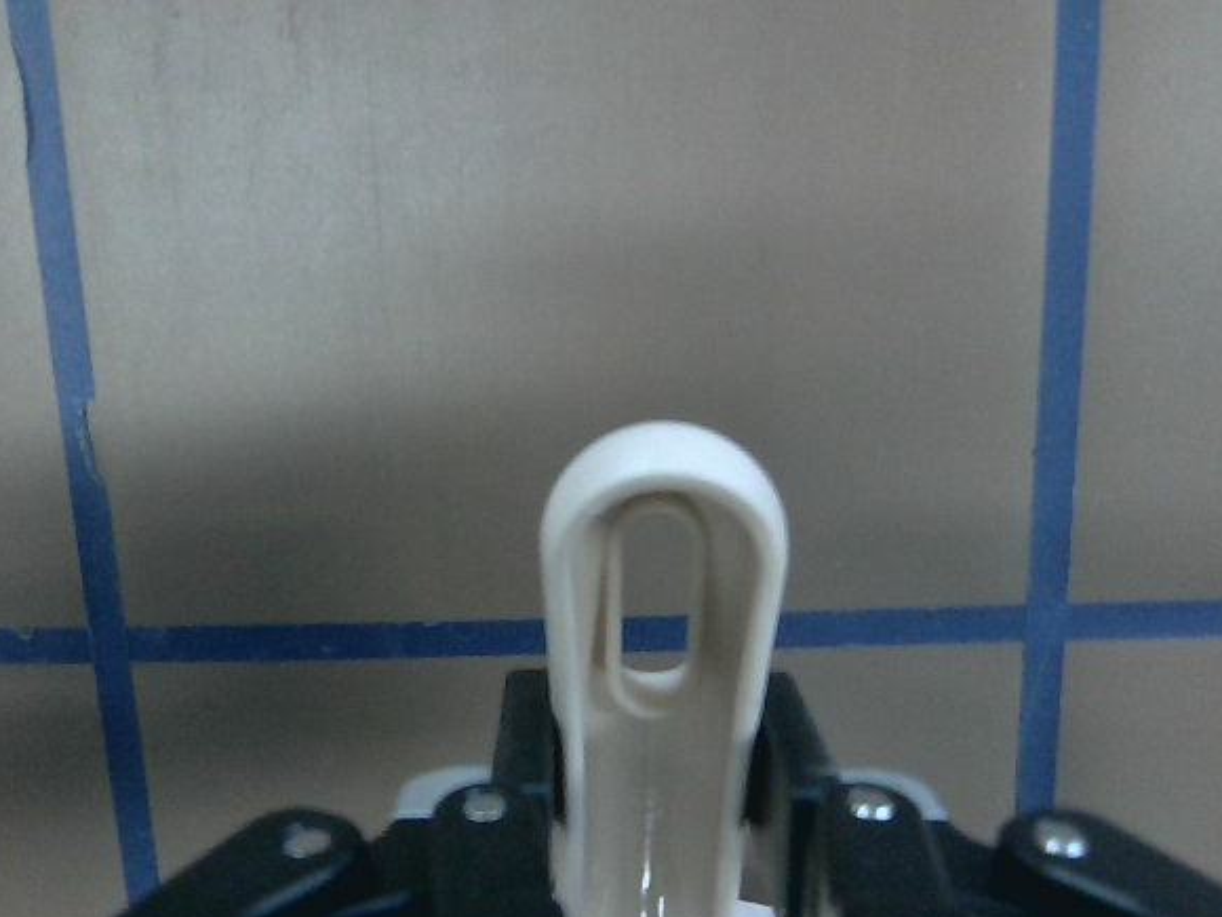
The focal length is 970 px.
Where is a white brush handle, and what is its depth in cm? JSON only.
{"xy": [658, 743], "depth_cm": 15.8}
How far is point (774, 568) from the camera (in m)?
0.136
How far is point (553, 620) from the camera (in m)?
0.137
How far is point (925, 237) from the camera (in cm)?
23.4
